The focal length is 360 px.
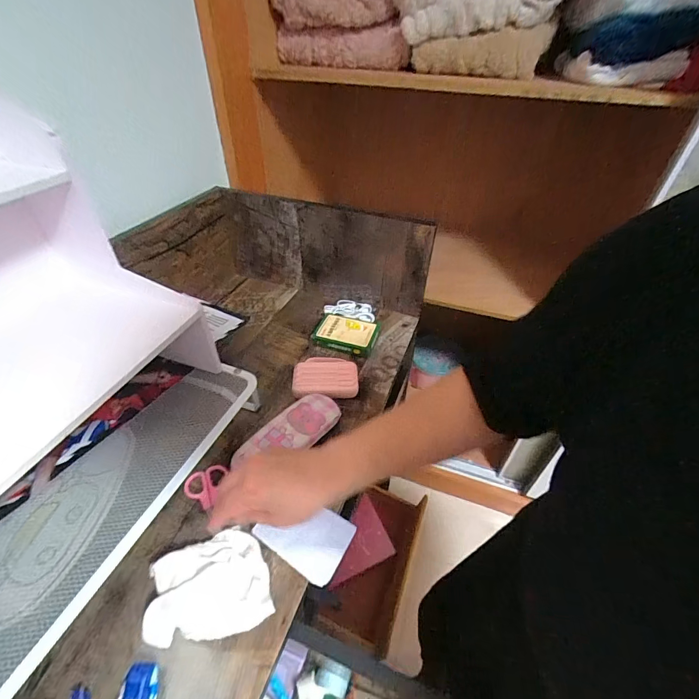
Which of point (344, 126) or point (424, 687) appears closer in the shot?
point (424, 687)

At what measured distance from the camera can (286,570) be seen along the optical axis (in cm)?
38.4

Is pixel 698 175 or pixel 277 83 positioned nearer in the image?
pixel 698 175

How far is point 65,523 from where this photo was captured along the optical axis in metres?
0.41

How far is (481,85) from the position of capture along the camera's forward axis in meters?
0.62

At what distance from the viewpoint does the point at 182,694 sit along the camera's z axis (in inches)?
12.25

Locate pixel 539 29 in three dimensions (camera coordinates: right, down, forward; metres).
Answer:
(0.310, -0.520, 0.588)

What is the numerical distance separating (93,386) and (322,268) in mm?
443

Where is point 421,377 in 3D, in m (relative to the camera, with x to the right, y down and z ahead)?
(0.287, 0.109, 1.431)

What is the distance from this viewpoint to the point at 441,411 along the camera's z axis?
14.29 inches

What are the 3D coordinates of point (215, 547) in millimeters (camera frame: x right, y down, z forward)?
(-142, 209, 382)

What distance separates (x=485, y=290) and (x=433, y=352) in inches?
18.01

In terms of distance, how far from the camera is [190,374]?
50.9 centimetres

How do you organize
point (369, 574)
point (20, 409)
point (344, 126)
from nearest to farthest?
point (20, 409) < point (344, 126) < point (369, 574)

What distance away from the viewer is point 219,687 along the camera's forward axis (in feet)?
1.04

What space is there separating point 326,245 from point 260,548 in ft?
1.70

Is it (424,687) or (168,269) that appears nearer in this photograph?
(424,687)

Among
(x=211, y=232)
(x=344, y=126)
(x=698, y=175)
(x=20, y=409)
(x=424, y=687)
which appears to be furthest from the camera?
(x=344, y=126)

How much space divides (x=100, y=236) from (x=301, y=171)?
742mm

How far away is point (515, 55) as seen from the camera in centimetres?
59.8

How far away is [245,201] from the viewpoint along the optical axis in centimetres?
70.2

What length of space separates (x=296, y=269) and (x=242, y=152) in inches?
17.21

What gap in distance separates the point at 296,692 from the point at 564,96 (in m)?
0.89
